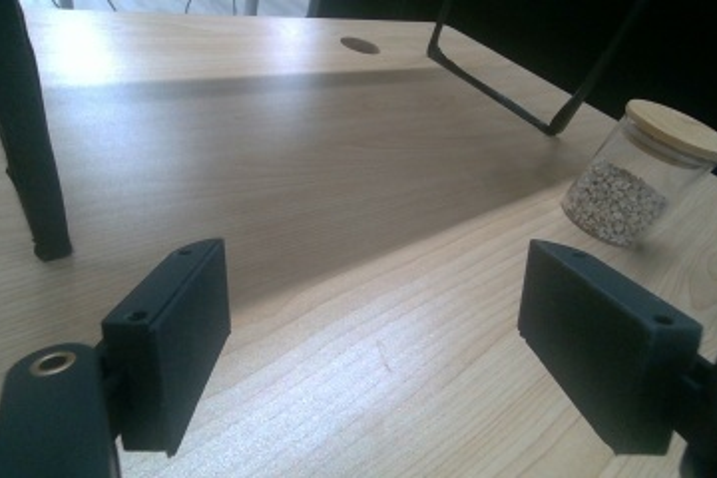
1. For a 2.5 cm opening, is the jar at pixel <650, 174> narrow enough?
No.
